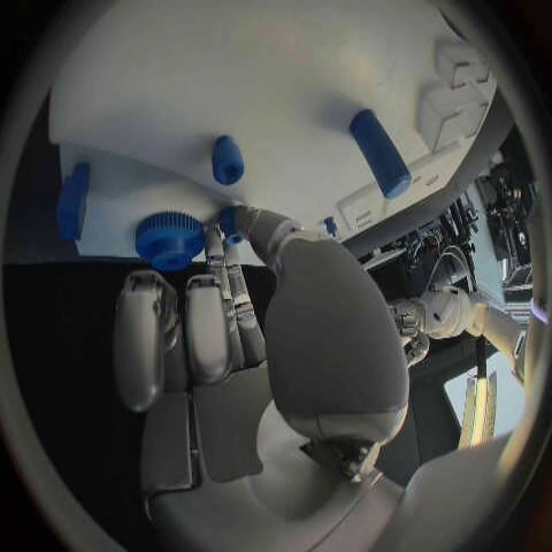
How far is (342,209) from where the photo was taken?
0.542ft

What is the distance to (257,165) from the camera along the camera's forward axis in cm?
7.9

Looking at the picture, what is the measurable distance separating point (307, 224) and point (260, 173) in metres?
0.118

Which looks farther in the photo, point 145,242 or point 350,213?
point 350,213

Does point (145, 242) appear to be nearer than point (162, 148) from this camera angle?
No

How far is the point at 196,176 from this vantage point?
0.069 m

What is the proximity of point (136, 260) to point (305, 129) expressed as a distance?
180 mm

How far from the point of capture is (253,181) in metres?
0.092

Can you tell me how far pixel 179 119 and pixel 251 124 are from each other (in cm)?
3.0

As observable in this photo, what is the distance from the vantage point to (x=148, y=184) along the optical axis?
6.8cm

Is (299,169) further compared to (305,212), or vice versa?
(305,212)

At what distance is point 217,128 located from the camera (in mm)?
52

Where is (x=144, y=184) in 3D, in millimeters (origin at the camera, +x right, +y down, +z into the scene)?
(-75, -43, 66)

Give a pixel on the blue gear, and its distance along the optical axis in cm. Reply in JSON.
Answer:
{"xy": [168, 238], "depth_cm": 10.1}

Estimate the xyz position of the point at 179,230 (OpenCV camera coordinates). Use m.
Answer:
(-0.069, -0.027, 0.101)

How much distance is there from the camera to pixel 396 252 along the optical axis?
1.153 m

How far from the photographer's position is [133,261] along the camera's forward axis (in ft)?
0.412

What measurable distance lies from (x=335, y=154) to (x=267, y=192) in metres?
0.053
